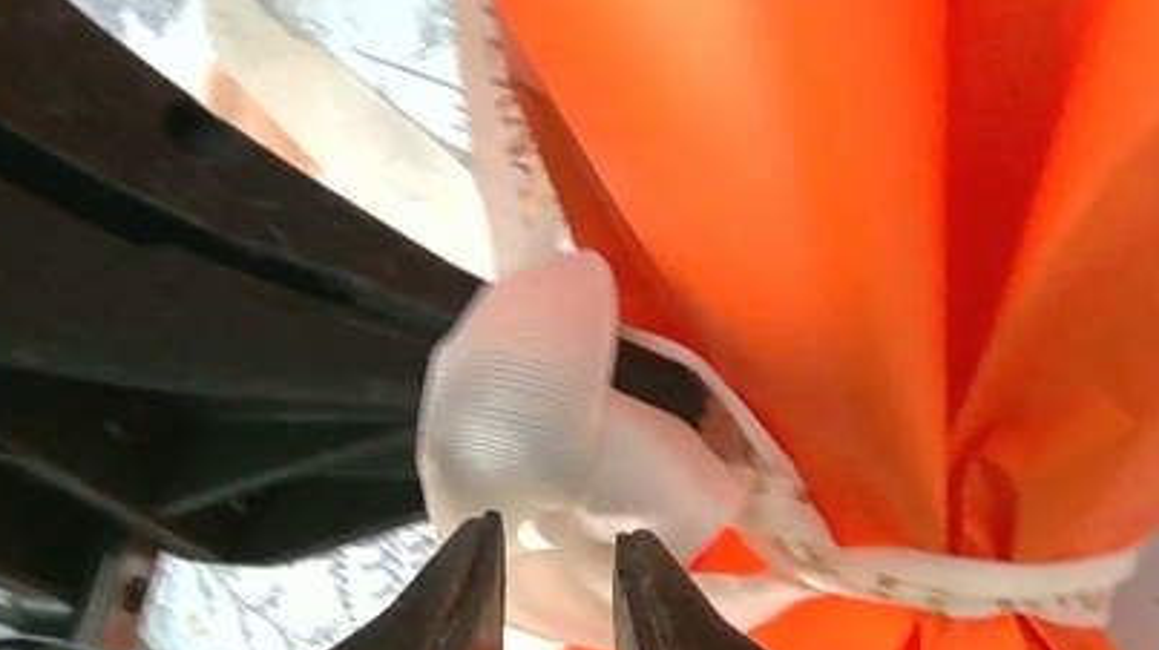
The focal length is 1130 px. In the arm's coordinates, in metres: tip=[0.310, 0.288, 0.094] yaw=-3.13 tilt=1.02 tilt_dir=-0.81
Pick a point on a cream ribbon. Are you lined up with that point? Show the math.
Cream ribbon: at (527, 435)
Where the gripper would land, going straight down: (556, 549)
Gap right in the image ~ -0.001 m
Gap up in the image ~ 0.016 m
Image right, in the arm's axes = (cos(yaw), sin(yaw)) = (cos(-3.13), sin(-3.13)) = (-1.000, -0.012)
Image up, in the arm's axes = (-sin(yaw), cos(yaw)) = (0.012, -1.000)
Move = gap right * image right + gap up * image up = -0.001 * (-1.000, -0.012) + 0.016 * (0.012, -1.000) = (0.001, -0.016) m
New position = tip + move = (0.310, 0.288) + (0.001, -0.016) = (0.311, 0.272) m
Distance to move = sqrt(0.001**2 + (-0.016)**2) = 0.016 m
Lined up (within 0.02 m)? 0.016 < 0.02, so yes
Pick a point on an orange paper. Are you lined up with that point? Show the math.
Orange paper: at (1002, 64)
Where the gripper would land, going straight down: (556, 549)
Gap right in the image ~ 0.045 m
Gap up in the image ~ 0.060 m
Image right, in the arm's axes = (cos(yaw), sin(yaw)) = (cos(-3.13), sin(-3.13)) = (-1.000, -0.012)
Image up, in the arm's axes = (-sin(yaw), cos(yaw)) = (0.012, -1.000)
Move = gap right * image right + gap up * image up = 0.045 * (-1.000, -0.012) + 0.060 * (0.012, -1.000) = (-0.044, -0.061) m
New position = tip + move = (0.310, 0.288) + (-0.044, -0.061) = (0.266, 0.227) m
Distance to move = sqrt((-0.044)**2 + (-0.061)**2) = 0.075 m
Lined up (within 0.02 m)? 0.075 >= 0.02, so no
